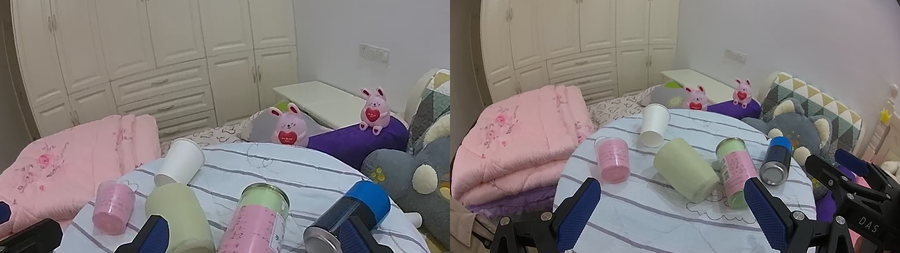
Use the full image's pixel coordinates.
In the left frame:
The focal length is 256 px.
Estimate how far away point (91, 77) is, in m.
1.656
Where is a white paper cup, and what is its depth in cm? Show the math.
Location: (180, 161)
Edge pixels: (164, 158), (195, 174)
Size in pixels = √((195 - 164)² + (174 - 158)²) = 35 px
True size ≈ 6.3 cm
Distance from the camera = focal length × true size / size in pixels = 256 × 6.3 / 35 = 46.1 cm
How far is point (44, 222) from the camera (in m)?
0.108
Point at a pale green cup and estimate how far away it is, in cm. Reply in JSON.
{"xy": [186, 231], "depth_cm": 27.4}
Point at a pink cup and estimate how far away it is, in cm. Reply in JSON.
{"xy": [114, 208], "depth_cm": 34.0}
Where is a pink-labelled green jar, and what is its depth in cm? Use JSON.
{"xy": [254, 248], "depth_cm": 24.1}
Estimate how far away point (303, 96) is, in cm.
161.8
